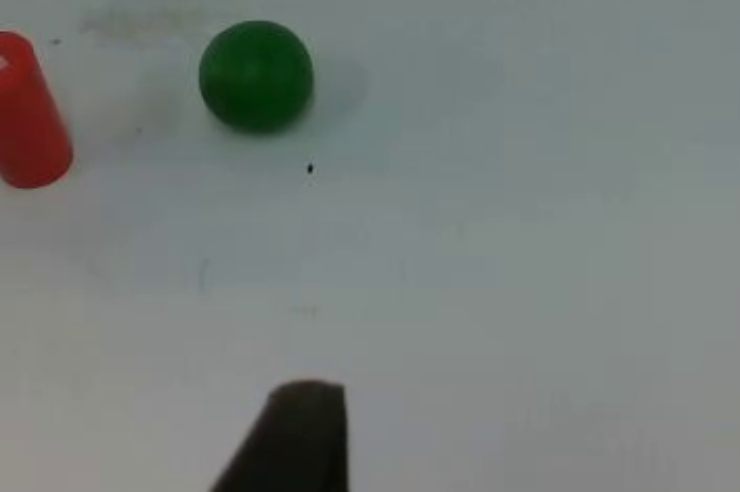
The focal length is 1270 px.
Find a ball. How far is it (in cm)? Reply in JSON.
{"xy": [256, 72], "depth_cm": 47.7}
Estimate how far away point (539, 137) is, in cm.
49.3
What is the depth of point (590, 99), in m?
0.51
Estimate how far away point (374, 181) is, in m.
0.48
